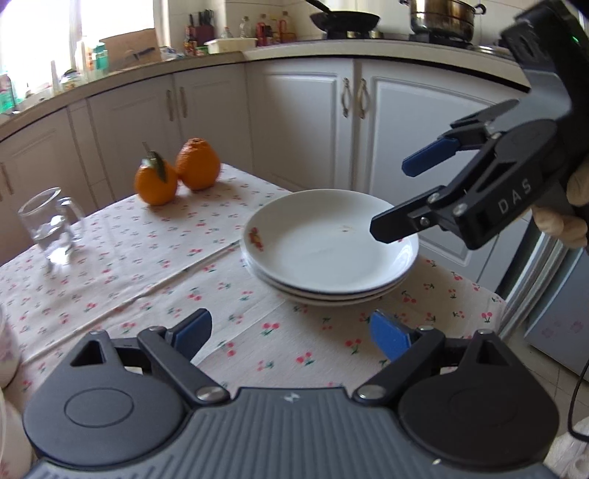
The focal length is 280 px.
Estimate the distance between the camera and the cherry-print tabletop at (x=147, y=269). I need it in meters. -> Around 0.298 meters.
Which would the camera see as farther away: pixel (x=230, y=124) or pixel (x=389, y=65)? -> Pixel (x=230, y=124).
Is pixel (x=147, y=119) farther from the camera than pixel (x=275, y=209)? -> Yes.
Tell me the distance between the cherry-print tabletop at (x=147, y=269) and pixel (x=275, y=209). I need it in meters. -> Around 0.172 meters.
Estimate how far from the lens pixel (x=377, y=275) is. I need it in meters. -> Around 0.266 meters.
